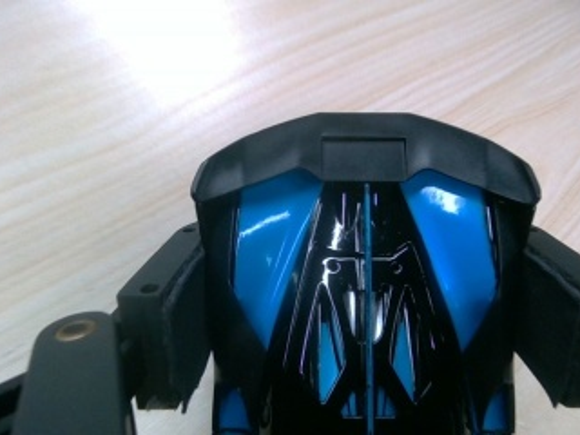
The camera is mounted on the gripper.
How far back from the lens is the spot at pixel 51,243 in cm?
15.4
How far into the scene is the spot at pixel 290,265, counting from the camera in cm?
7.7
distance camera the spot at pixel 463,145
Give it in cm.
6.9
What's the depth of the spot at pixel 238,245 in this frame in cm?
7.9
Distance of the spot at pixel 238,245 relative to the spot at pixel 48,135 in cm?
14.5
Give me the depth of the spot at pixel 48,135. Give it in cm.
17.9
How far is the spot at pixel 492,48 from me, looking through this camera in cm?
22.9
